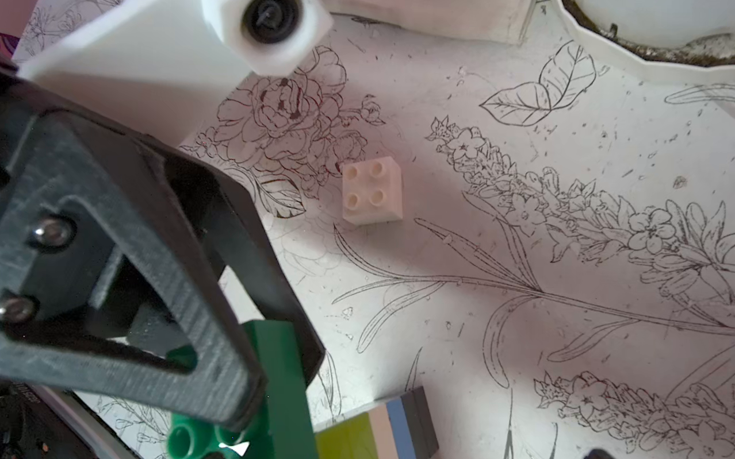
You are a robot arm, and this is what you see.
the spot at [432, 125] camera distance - 0.246 m.
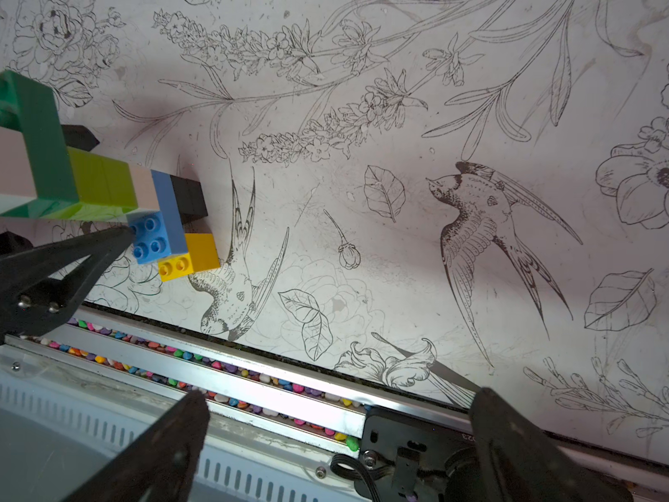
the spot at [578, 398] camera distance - 0.222 m.
